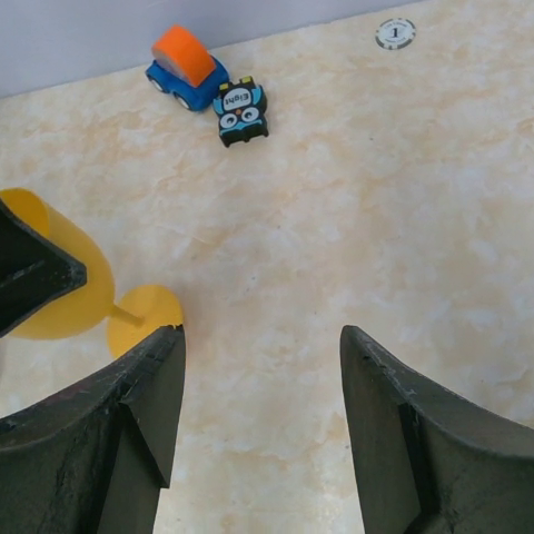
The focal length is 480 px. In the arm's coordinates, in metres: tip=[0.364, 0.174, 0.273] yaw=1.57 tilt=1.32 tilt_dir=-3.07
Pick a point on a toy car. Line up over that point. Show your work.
Toy car: at (186, 65)
Going straight down, the gripper lands at: (354, 432)
Offset right in the image: about -0.130 m
Offset up in the image: about 0.341 m
Image right, in the arm's axes = (cos(yaw), sin(yaw)) = (cos(1.57), sin(1.57)) = (0.001, 1.000)
Image up, in the arm's axes = (-sin(yaw), cos(yaw)) = (-1.000, 0.001)
Move = offset right * image right + offset up * image up = -0.130 * (0.001, 1.000) + 0.341 * (-1.000, 0.001) = (-0.341, -0.130) m
Goal = tip + move = (0.364, 0.174) + (-0.341, -0.130) = (0.023, 0.044) m
Length of the move = sqrt((-0.341)^2 + (-0.130)^2) = 0.365 m
Lined up before the move (within 0.02 m)? 0.365 >= 0.02, so no
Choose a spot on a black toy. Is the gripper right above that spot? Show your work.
Black toy: at (241, 111)
Going straight down, the gripper lands at: (354, 432)
Offset right in the image: about -0.086 m
Offset up in the image: about 0.310 m
Image right, in the arm's axes = (cos(yaw), sin(yaw)) = (cos(1.57), sin(1.57)) = (0.001, 1.000)
Image up, in the arm's axes = (-sin(yaw), cos(yaw)) = (-1.000, 0.001)
Move = offset right * image right + offset up * image up = -0.086 * (0.001, 1.000) + 0.310 * (-1.000, 0.001) = (-0.310, -0.086) m
Goal = tip + move = (0.364, 0.174) + (-0.310, -0.086) = (0.054, 0.088) m
Length of the move = sqrt((-0.310)^2 + (-0.086)^2) = 0.322 m
Lined up (within 0.02 m)? 0.322 >= 0.02, so no
